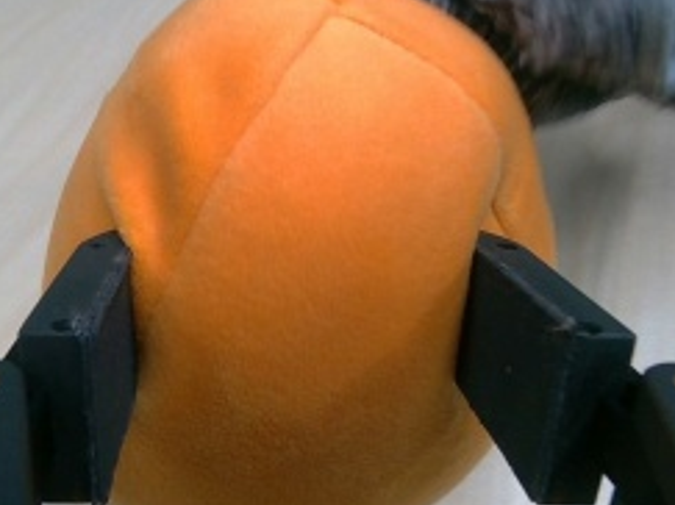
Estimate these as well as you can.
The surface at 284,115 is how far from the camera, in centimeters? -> 8.4
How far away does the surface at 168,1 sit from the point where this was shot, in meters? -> 0.402
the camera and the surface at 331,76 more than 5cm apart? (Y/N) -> Y
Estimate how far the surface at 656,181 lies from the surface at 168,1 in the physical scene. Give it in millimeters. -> 316
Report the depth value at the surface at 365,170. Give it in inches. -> 3.3
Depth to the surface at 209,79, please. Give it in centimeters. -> 8.6
